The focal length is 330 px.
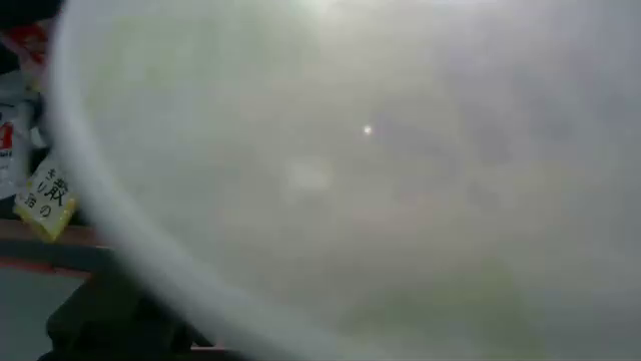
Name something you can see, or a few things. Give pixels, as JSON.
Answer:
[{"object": "white lid", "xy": [381, 170]}]

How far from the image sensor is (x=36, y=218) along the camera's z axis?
1.449ft

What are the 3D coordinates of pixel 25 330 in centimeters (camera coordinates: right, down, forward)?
(-90.1, 46.3, 101.6)

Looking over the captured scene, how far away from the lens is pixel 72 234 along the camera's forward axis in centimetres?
44.8

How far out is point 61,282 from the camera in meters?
1.05

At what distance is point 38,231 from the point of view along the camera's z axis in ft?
1.44

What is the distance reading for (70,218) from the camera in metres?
0.44

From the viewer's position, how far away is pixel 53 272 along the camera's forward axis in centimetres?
99.6

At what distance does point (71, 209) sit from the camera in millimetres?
439

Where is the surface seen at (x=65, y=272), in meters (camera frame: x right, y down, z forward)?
(-0.743, 0.271, 0.966)

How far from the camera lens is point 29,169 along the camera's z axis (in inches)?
20.12

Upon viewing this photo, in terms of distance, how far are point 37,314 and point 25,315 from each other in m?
0.04
